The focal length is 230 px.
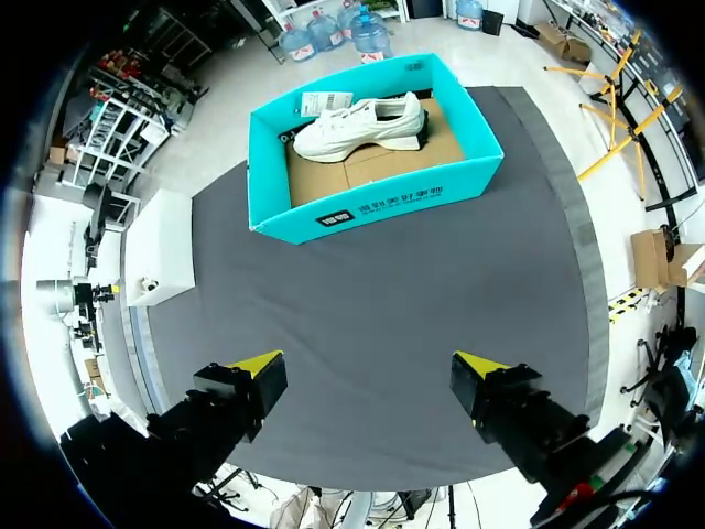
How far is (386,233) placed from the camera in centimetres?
44.5

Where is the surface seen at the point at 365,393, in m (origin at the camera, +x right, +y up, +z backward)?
(-0.009, -0.256, -0.436)

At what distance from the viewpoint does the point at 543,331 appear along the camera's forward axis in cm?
36.4

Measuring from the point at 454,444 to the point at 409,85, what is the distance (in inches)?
31.68

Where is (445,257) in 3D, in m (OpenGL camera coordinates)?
(0.143, 0.026, -0.418)

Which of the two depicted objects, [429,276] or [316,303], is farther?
[316,303]

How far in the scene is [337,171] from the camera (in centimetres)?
46.8

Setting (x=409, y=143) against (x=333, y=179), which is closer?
(x=409, y=143)

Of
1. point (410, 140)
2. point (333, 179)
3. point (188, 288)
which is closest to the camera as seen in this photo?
point (410, 140)

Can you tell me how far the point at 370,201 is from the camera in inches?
13.53

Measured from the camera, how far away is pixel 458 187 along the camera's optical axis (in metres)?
0.349

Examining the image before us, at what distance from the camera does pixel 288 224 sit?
1.170ft

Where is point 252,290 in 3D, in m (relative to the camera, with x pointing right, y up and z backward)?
(-0.280, -0.046, -0.507)

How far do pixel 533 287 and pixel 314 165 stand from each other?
21.17 inches

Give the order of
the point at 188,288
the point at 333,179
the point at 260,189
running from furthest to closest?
1. the point at 188,288
2. the point at 333,179
3. the point at 260,189

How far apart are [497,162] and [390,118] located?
257mm

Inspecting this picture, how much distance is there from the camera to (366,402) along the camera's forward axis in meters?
0.434

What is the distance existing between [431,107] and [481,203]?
0.860 ft

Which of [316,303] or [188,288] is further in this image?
[188,288]

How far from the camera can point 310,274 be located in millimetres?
474

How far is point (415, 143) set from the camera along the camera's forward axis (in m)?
0.415

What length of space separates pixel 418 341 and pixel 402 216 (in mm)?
242

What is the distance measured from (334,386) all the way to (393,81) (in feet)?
2.193
